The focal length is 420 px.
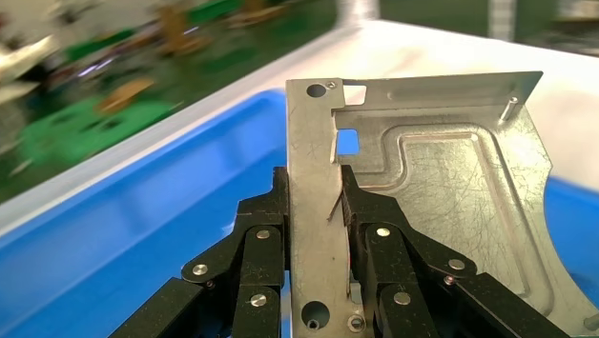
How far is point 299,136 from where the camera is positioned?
0.170 meters

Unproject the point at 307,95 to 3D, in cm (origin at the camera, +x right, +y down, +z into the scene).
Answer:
(0.3, -3.2, 18.0)

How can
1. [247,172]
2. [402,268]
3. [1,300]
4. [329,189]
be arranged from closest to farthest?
[402,268]
[329,189]
[1,300]
[247,172]

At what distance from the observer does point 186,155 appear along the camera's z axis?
40.8cm

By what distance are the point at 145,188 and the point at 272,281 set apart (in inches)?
12.51

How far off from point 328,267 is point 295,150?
0.162ft

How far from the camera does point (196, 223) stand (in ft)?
1.318

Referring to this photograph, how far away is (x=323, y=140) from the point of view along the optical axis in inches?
6.64

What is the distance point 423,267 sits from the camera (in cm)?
11.1

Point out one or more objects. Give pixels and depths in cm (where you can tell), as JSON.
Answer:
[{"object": "silver stamped plate", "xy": [451, 186]}, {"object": "blue bin", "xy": [71, 253], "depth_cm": 35.0}]

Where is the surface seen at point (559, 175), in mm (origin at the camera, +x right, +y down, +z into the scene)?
(255, 7, 415)

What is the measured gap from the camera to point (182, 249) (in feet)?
1.233

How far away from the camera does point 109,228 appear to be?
0.370 meters

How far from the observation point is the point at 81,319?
1.063 ft

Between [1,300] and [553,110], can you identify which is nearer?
[1,300]

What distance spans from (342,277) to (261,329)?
56 millimetres

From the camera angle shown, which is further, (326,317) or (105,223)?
(105,223)

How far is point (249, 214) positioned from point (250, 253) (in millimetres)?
22
